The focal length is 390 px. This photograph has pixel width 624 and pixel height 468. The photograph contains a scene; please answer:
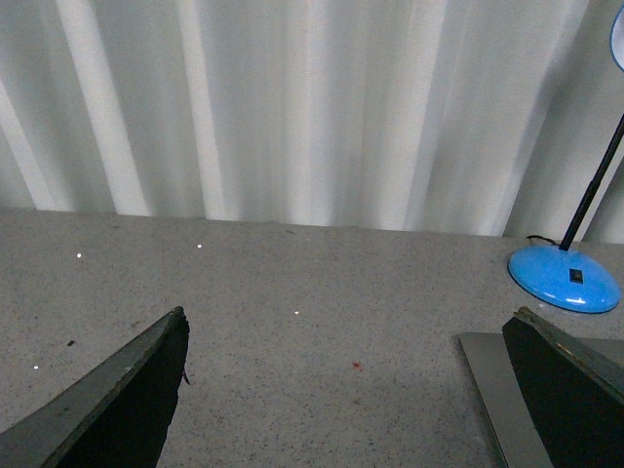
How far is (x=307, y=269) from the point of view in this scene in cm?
54.7

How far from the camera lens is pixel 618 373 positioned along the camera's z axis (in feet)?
0.250

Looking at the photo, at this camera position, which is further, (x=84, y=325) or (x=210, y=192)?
(x=210, y=192)

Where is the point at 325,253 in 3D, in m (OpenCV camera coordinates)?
(0.020, 0.020, 0.587)

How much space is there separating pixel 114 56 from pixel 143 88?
5.4 centimetres

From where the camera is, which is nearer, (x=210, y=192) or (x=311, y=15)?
(x=311, y=15)

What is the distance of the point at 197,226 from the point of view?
63.9 centimetres

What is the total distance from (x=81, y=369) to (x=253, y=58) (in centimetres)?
43.6

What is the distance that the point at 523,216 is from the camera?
0.658m

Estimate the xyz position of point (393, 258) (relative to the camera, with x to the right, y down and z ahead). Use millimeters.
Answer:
(122, 28, 581)

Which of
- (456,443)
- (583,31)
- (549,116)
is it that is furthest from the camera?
(549,116)

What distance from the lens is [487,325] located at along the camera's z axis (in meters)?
0.467

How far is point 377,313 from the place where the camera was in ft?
1.561

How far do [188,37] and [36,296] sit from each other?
38.2 centimetres

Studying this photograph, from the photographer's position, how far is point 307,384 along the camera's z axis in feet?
1.256

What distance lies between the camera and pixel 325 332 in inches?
17.50

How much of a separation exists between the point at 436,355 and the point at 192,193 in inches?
18.08

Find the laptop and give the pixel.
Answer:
[492,389]
